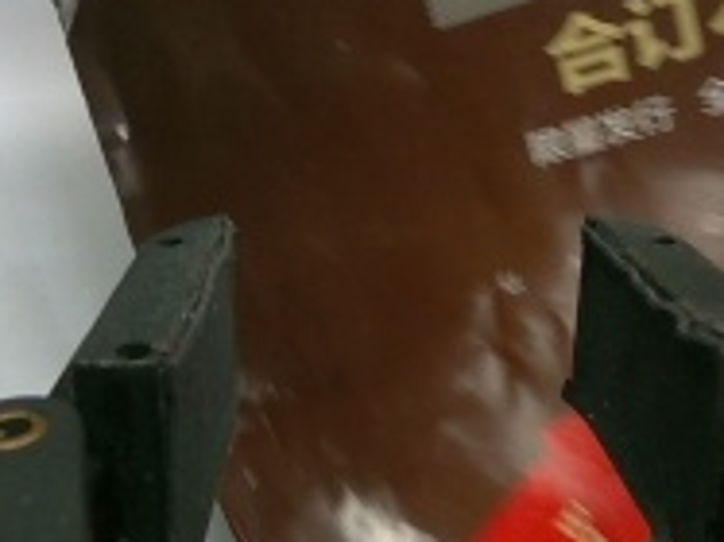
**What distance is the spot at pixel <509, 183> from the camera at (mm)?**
165 mm.

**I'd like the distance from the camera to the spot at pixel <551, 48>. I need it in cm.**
16.1 cm.

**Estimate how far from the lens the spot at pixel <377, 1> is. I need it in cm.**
16.3 cm.

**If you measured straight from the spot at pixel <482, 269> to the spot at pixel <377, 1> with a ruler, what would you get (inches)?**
2.2 in.

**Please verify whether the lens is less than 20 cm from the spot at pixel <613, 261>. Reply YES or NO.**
YES.

